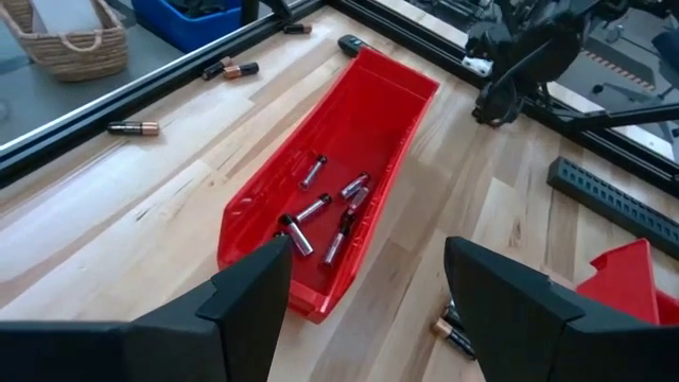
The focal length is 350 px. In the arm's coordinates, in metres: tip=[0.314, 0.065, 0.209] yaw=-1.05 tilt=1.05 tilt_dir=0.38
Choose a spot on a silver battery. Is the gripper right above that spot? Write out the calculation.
Silver battery: at (357, 184)
Spot straight below the gripper: below the picture
Error right in the picture ~ 0.055 m
Error up in the picture ~ 0.204 m
Picture right, in the arm's axes = (cos(yaw), sin(yaw)) = (cos(-1.05), sin(-1.05)) = (0.498, -0.867)
Picture up, in the arm's axes = (-sin(yaw), cos(yaw)) = (0.867, 0.498)
Move = error right * picture right + error up * picture up = 0.055 * (0.498, -0.867) + 0.204 * (0.867, 0.498) = (0.204, 0.054) m
Target = tip + move = (0.314, 0.065) + (0.204, 0.054) = (0.518, 0.119) m
Length of the move = sqrt(0.204**2 + 0.054**2) = 0.211 m
Lined up (within 0.02 m)? 0.211 >= 0.02, so no
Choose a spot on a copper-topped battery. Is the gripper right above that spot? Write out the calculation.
Copper-topped battery: at (125, 127)
Spot straight below the gripper: below the picture
Error right in the picture ~ -0.203 m
Error up in the picture ~ 0.232 m
Picture right, in the arm's axes = (cos(yaw), sin(yaw)) = (cos(-1.05), sin(-1.05)) = (0.498, -0.867)
Picture up, in the arm's axes = (-sin(yaw), cos(yaw)) = (0.867, 0.498)
Move = error right * picture right + error up * picture up = -0.203 * (0.498, -0.867) + 0.232 * (0.867, 0.498) = (0.100, 0.292) m
Target = tip + move = (0.314, 0.065) + (0.100, 0.292) = (0.414, 0.357) m
Length of the move = sqrt(0.100**2 + 0.292**2) = 0.309 m
Lined up (within 0.02 m)? 0.309 >= 0.02, so no
